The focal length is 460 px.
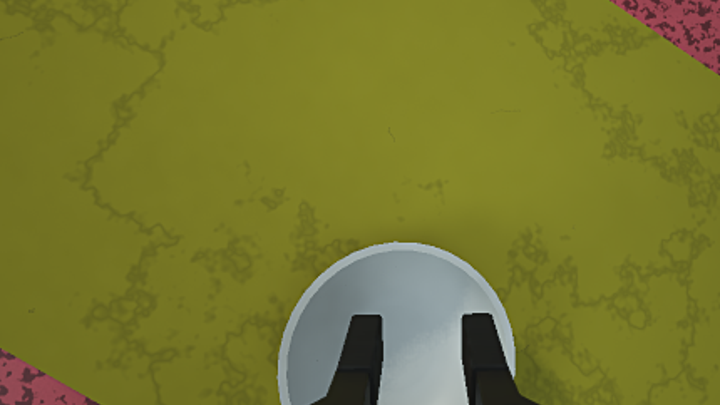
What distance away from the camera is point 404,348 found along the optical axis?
191mm

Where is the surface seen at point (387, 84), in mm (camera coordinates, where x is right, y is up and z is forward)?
(14, 54, 204)

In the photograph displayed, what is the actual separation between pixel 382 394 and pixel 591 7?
206 mm

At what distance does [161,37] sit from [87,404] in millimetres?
147

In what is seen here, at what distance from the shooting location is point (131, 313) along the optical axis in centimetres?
19.4

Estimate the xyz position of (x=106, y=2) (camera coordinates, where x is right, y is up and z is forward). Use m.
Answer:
(-0.105, 0.085, 0.203)

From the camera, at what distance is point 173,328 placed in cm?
19.4

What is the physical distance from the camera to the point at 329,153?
0.660 feet

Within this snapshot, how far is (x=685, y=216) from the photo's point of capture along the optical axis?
0.203m

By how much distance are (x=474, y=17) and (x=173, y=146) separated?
0.479ft

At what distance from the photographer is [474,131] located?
20.4cm

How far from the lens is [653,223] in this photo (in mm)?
203

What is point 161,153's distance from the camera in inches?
7.84
